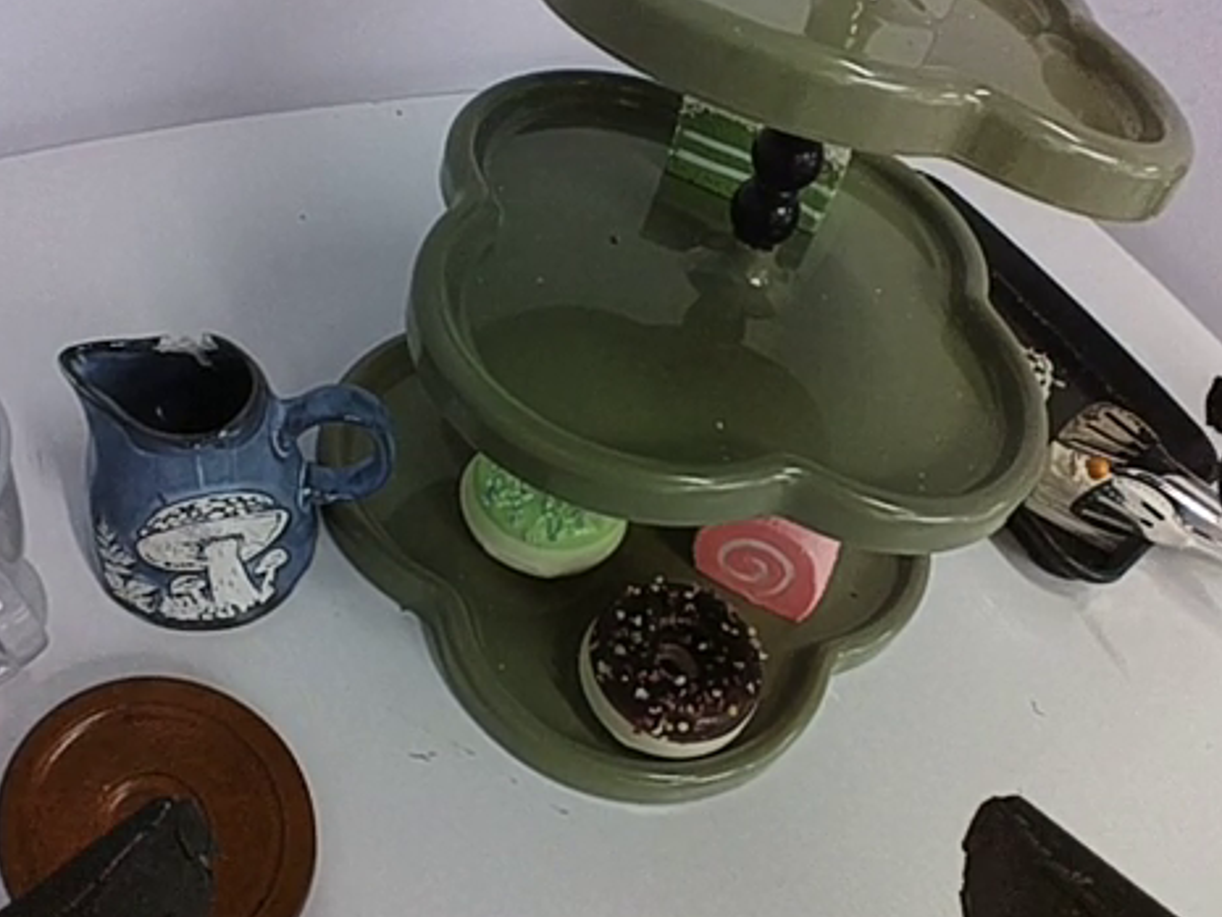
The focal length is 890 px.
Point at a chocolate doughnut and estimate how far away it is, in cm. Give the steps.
Pixel: (674, 663)
Edge pixels: (609, 607), (735, 733)
Apparent span = √((735 − 609)² + (733 − 607)²) = 178 px
True span ≈ 6.5 cm
Distance from the camera = focal length × true span ÷ apparent span = 890 × 6.5 ÷ 178 = 32.5 cm
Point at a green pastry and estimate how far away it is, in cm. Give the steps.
Pixel: (532, 532)
Edge pixels: (461, 495), (602, 560)
Apparent span = √((602 − 461)² + (560 − 495)²) = 155 px
True span ≈ 6.1 cm
Distance from the camera = focal length × true span ÷ apparent span = 890 × 6.1 ÷ 155 = 35.0 cm
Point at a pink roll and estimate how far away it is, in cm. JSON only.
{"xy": [771, 560], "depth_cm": 35.4}
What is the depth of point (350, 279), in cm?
45.8
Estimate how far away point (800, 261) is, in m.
0.323
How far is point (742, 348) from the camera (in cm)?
28.1
